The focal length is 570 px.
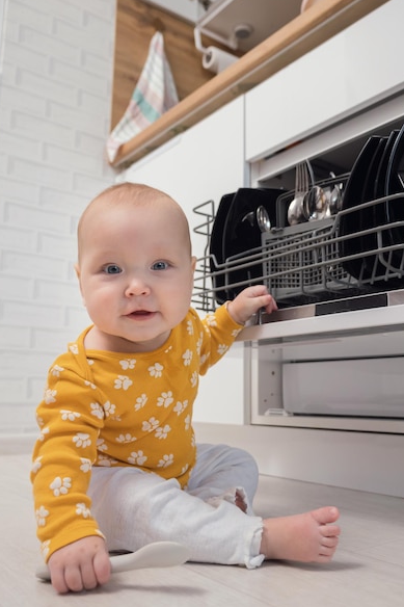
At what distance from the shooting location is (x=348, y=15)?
1123mm

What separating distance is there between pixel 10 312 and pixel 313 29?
1.13 meters

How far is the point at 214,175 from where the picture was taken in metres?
1.44

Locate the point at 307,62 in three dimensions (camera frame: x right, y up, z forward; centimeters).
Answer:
(22, 49, 117)

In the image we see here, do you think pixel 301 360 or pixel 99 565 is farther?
pixel 301 360

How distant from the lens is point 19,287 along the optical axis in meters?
1.74

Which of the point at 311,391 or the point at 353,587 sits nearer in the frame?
the point at 353,587

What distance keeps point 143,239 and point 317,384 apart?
2.08ft

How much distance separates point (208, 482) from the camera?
33.2 inches

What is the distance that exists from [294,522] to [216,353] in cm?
34

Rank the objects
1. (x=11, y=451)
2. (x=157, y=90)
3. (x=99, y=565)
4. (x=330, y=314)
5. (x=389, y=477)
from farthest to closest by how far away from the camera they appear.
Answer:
(x=157, y=90)
(x=11, y=451)
(x=389, y=477)
(x=330, y=314)
(x=99, y=565)

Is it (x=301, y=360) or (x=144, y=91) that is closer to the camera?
(x=301, y=360)

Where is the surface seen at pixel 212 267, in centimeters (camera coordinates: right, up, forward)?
(2, 7, 106)

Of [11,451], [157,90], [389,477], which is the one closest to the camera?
[389,477]

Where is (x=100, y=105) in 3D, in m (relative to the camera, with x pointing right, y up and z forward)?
(-0.35, 0.68, 1.98)

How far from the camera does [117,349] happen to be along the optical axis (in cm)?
76

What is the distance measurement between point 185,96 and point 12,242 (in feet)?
2.81

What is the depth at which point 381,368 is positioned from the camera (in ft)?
3.59

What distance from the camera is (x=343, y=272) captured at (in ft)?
2.91

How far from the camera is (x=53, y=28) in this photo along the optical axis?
190cm

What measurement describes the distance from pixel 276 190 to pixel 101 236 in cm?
48

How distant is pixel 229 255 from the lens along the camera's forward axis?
1.03m

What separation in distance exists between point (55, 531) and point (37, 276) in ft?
4.25
